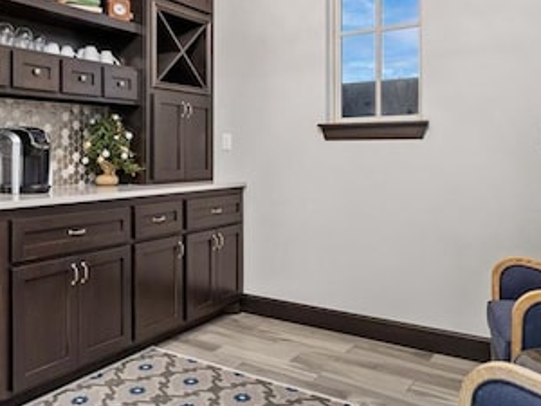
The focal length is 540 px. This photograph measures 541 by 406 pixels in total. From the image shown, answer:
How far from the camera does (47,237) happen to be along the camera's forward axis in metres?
2.37

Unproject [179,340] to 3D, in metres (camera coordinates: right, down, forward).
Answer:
(-0.56, 0.81, 3.30)

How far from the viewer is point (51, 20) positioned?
9.68 ft

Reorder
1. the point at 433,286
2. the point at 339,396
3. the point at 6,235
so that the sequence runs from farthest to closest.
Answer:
the point at 433,286
the point at 339,396
the point at 6,235

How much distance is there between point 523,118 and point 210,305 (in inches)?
82.4

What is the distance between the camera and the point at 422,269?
324 centimetres

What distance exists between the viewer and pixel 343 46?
3424 millimetres

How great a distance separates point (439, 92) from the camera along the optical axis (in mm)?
3081

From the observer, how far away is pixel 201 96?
372 cm

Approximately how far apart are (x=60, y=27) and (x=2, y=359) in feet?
6.38

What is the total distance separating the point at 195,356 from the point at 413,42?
2170mm

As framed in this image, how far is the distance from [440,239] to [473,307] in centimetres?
39

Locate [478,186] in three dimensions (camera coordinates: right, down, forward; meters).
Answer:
(1.08, -0.10, 3.04)

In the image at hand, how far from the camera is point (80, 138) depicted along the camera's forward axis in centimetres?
332

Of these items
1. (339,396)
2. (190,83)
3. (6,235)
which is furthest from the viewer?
(190,83)

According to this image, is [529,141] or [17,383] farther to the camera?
[529,141]

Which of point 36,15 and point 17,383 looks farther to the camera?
point 36,15

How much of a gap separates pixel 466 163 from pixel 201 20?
1948 millimetres

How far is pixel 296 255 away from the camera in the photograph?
11.9ft

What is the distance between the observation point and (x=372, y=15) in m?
3.32

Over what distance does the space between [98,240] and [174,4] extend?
1.71m

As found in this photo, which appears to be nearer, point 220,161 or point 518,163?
point 518,163

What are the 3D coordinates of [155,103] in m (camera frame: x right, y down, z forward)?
(-0.74, -0.64, 3.34)
